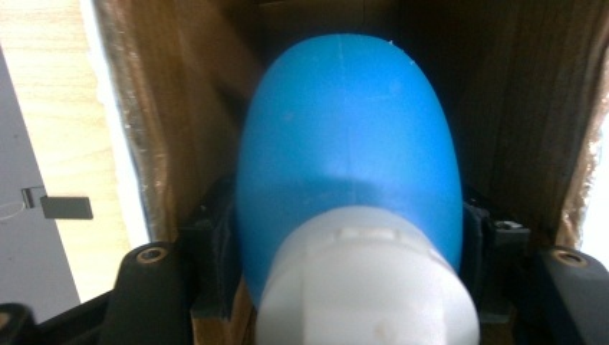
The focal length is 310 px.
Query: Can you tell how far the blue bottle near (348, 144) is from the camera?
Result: approximately 7.1cm
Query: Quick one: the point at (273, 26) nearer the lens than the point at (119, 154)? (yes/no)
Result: yes
